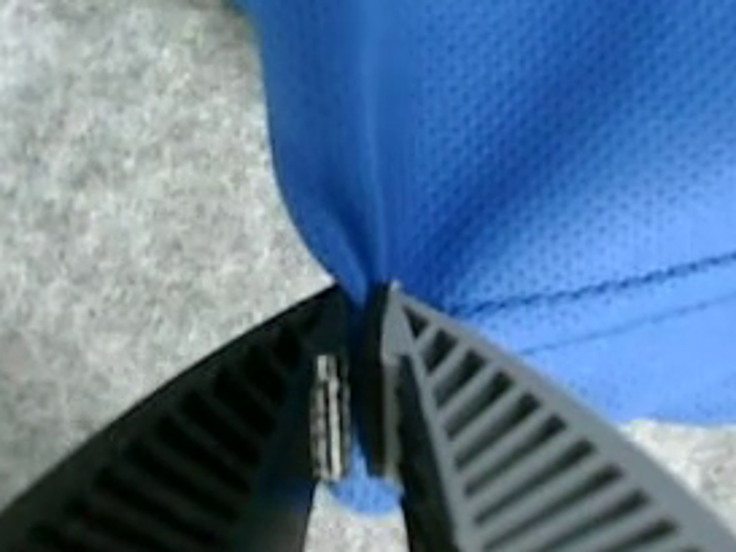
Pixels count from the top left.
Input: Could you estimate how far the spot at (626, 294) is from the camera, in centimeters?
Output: About 15cm from the camera.
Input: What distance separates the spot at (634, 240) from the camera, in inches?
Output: I'd estimate 6in.
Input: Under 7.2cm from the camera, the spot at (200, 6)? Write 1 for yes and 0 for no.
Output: 0
